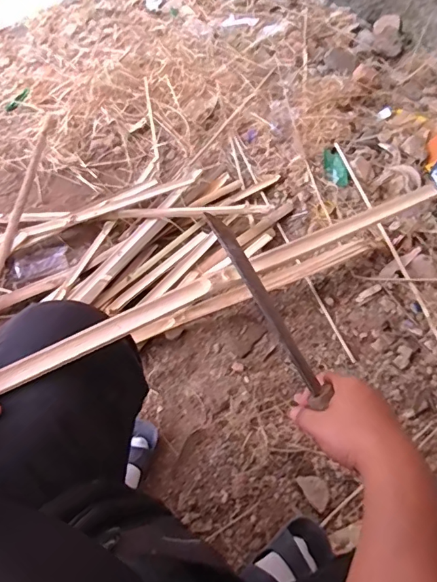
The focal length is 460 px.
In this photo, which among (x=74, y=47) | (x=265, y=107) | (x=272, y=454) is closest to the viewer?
(x=272, y=454)

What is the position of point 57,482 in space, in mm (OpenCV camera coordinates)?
(-151, 180, 439)

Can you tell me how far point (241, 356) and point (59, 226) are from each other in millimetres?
522

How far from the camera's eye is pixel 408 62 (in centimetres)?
139.1

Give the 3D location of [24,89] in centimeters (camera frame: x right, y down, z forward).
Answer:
(-59.4, -61.8, 139.6)

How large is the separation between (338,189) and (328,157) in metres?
0.100

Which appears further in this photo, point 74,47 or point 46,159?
point 74,47

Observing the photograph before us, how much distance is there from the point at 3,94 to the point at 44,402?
1.326 meters

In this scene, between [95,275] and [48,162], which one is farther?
[48,162]

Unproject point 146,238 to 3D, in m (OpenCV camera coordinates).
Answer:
(-0.166, -0.123, 1.056)

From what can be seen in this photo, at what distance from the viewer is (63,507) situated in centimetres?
43.3

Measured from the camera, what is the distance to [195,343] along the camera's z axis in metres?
0.951

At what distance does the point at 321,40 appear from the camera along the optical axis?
57.47 inches

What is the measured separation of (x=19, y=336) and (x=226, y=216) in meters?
0.667

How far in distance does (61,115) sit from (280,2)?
92.9 centimetres

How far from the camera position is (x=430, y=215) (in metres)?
1.072

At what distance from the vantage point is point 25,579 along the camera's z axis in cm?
40.1

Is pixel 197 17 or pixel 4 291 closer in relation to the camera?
pixel 4 291

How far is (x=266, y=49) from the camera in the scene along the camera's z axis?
144.0cm

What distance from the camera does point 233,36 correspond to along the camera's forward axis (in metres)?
1.491

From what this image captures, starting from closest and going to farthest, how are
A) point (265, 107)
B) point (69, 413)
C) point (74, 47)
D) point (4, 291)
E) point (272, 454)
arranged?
1. point (69, 413)
2. point (272, 454)
3. point (4, 291)
4. point (265, 107)
5. point (74, 47)

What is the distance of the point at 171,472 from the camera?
81.5 centimetres

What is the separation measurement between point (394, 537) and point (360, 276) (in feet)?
2.453
